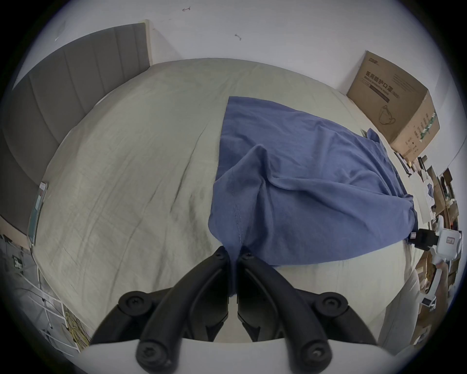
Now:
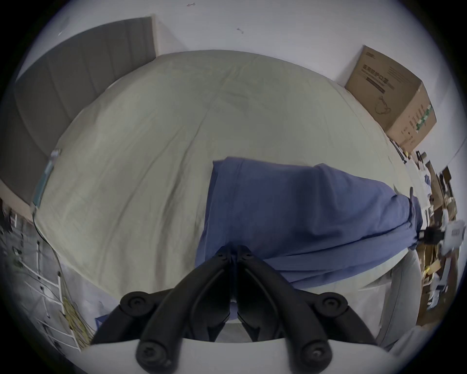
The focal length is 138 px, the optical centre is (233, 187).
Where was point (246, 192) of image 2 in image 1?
hidden
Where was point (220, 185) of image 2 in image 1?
hidden
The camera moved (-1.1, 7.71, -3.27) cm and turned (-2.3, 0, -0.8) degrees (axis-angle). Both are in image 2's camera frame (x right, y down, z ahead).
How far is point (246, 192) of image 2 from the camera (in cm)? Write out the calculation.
Match in image 1: hidden, so can't triangulate
Estimated depth ~ 15.2 cm
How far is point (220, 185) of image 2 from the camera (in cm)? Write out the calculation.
Match in image 1: hidden, so can't triangulate
Estimated depth ~ 15.4 cm
